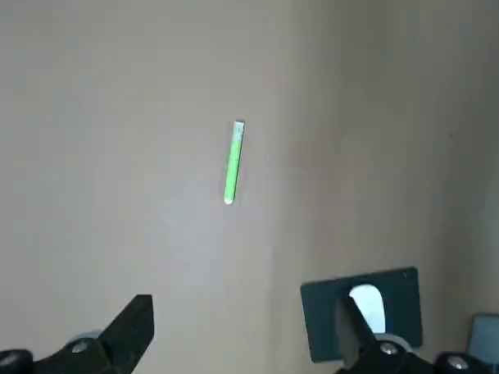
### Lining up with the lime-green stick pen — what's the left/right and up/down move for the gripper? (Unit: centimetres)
Left by 4.9cm / up by 4.1cm.

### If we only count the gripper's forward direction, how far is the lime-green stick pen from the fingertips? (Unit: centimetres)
37.2cm.

